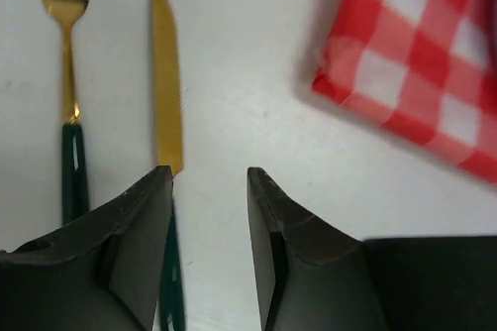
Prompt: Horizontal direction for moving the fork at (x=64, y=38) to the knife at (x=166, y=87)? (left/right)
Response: right

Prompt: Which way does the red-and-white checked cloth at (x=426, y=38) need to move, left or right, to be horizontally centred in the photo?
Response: left

